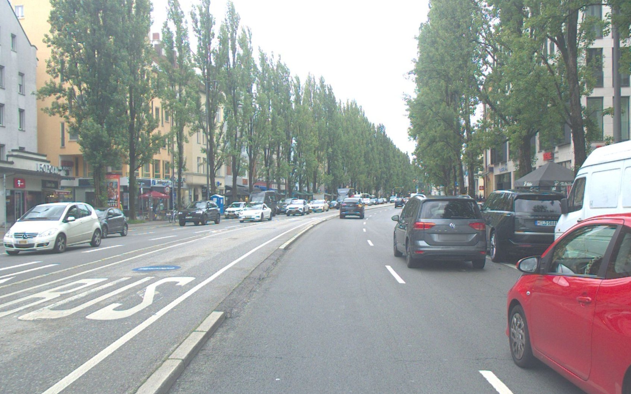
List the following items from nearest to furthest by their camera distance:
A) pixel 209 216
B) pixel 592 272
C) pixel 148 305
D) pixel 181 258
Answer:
pixel 592 272 < pixel 148 305 < pixel 181 258 < pixel 209 216

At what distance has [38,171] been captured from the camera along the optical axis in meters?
50.0

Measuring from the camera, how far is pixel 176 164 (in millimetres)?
60823

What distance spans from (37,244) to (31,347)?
50.0ft

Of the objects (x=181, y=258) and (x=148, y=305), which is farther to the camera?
(x=181, y=258)

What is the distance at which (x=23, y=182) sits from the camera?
49914 mm

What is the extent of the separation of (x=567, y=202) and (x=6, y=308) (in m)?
9.91

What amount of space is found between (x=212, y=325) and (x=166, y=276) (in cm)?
488

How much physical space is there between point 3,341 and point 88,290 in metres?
3.51

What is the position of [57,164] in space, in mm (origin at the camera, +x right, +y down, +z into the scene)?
(-26027, -3136, 61493)

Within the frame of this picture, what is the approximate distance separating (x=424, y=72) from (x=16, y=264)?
42.6 m

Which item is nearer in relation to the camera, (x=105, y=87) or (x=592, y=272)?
(x=592, y=272)

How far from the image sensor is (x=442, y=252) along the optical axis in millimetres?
12938

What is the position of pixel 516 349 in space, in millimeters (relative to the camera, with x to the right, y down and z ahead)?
(2087, 1516, 6268)

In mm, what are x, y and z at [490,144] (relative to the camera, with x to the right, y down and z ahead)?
(9732, -2799, 33560)

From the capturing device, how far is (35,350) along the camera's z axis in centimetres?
579

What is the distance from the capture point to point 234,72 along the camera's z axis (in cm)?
7618

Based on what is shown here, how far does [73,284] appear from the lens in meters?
10.7

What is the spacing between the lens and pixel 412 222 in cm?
1322

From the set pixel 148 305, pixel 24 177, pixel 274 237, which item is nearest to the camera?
pixel 148 305

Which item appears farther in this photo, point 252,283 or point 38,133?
point 38,133

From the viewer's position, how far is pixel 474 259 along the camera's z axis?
13472 mm

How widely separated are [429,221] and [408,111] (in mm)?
45250
